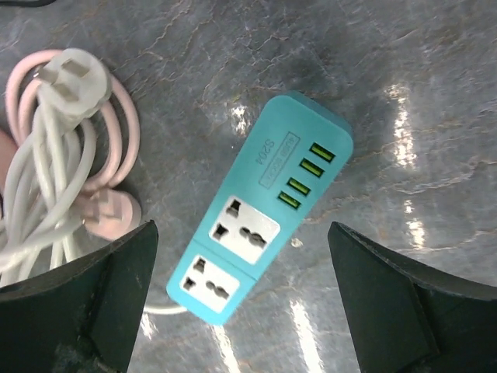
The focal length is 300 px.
Operator: Once the picture is given a quarter turn to the right, is the pink plug positioned lower or higher than the teal power strip?
Robot: Higher
Operator: If a plate must go to the left of both the teal power strip and the pink plug in the image, which one must it go beside, the pink plug or the teal power strip?
Robot: The pink plug
